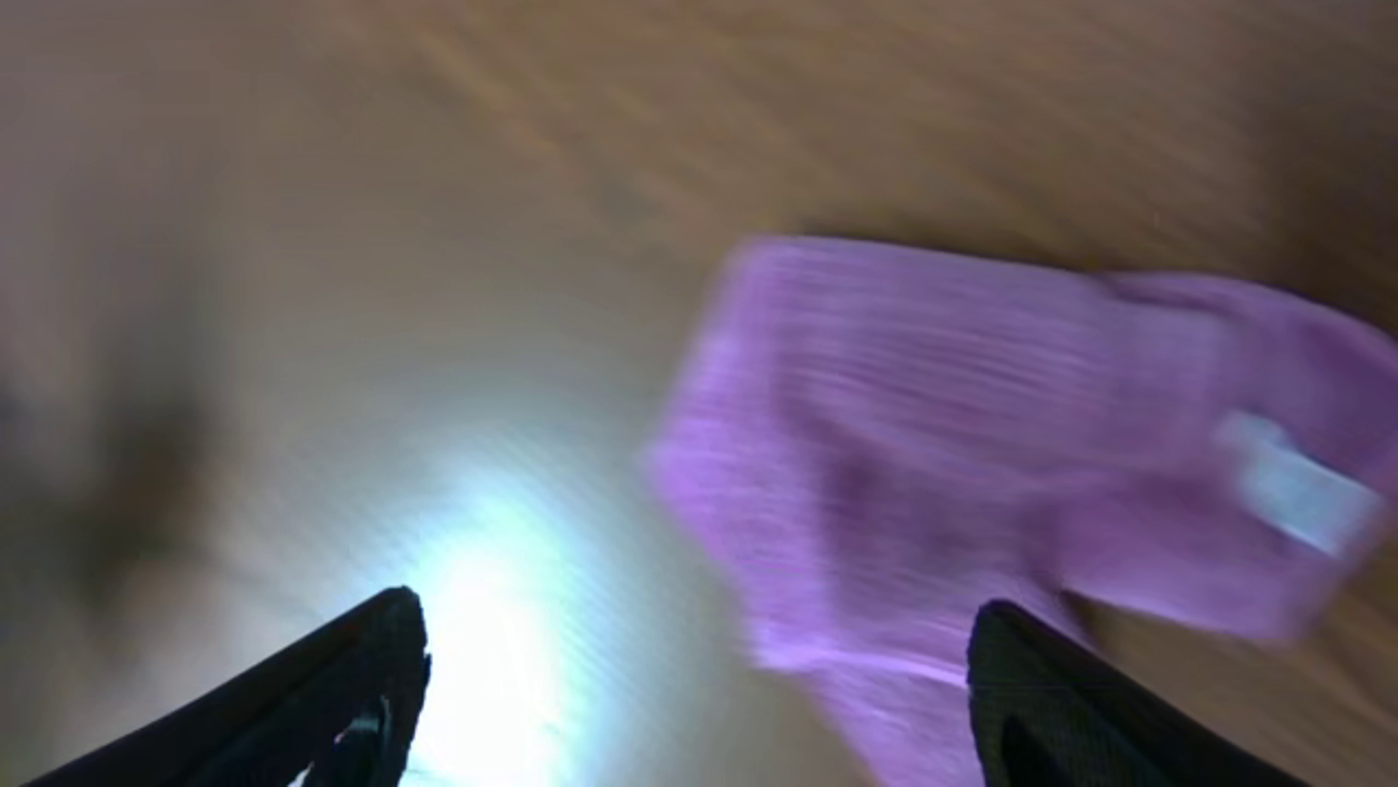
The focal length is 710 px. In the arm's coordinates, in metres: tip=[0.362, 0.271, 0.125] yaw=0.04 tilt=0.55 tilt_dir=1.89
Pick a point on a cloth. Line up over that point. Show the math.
Cloth: pixel (986, 438)
Spot straight below the gripper: (762, 542)
Gap right in the picture ≈ 0.068 m
Gap up in the picture ≈ 0.033 m
Picture right, in the arm's axes = (cos(yaw), sin(yaw)) = (cos(0.04), sin(0.04)) = (0.999, 0.040)
Picture up, in the arm's axes = (-sin(yaw), cos(yaw)) = (-0.040, 0.999)
Move = gap right × picture right + gap up × picture up = 0.068 × (0.999, 0.040) + 0.033 × (-0.040, 0.999) = (0.067, 0.036) m
Target = tip + move = (0.362, 0.271) + (0.067, 0.036) = (0.429, 0.307) m
Length of the move = √(0.067² + 0.036²) = 0.076 m
Lined up already (within 0.02 m)? 0.076 ≥ 0.02, so no
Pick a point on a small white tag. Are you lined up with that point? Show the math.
Small white tag: pixel (1300, 486)
Spot straight below the gripper: (762, 542)
Gap right in the picture ≈ 0.154 m
Gap up in the picture ≈ 0.019 m
Picture right, in the arm's axes = (cos(yaw), sin(yaw)) = (cos(0.04), sin(0.04)) = (0.999, 0.040)
Picture up, in the arm's axes = (-sin(yaw), cos(yaw)) = (-0.040, 0.999)
Move = gap right × picture right + gap up × picture up = 0.154 × (0.999, 0.040) + 0.019 × (-0.040, 0.999) = (0.153, 0.025) m
Target = tip + move = (0.362, 0.271) + (0.153, 0.025) = (0.515, 0.296) m
Length of the move = √(0.153² + 0.025²) = 0.155 m
Lined up (within 0.02 m)? 0.155 ≥ 0.02, so no
